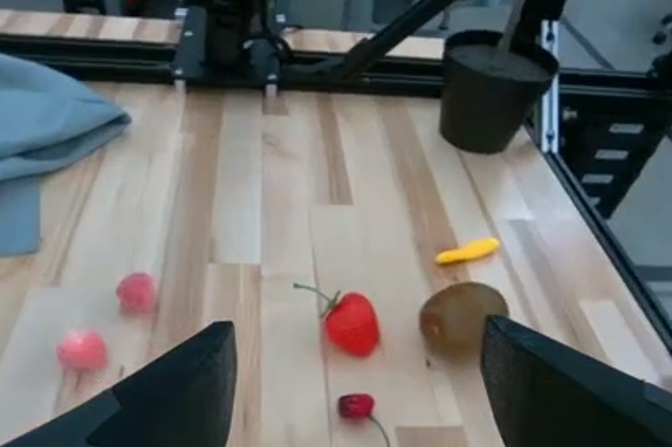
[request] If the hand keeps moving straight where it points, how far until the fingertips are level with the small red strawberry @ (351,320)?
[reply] approximately 9.5 inches
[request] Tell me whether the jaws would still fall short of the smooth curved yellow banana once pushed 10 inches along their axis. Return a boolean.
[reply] true
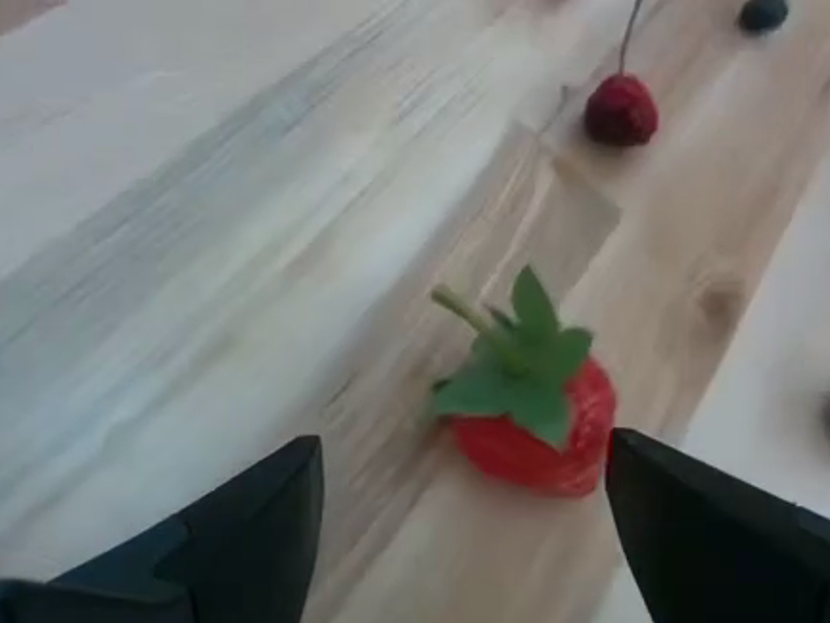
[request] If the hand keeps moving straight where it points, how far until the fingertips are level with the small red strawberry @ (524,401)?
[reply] approximately 0.4 inches
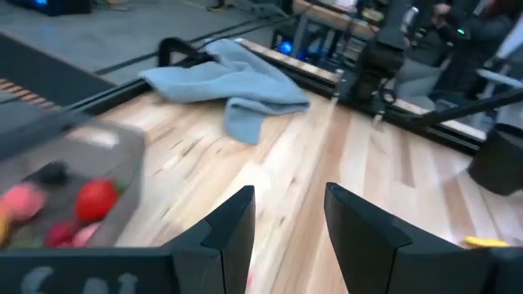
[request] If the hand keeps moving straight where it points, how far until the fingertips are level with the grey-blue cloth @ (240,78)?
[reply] approximately 16.9 inches
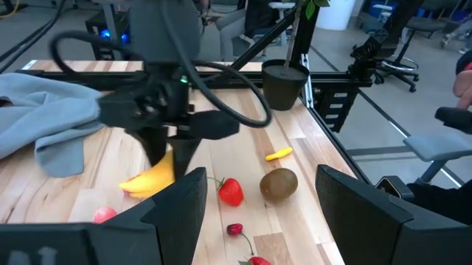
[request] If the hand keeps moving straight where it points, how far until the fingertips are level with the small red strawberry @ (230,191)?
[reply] approximately 9.1 inches
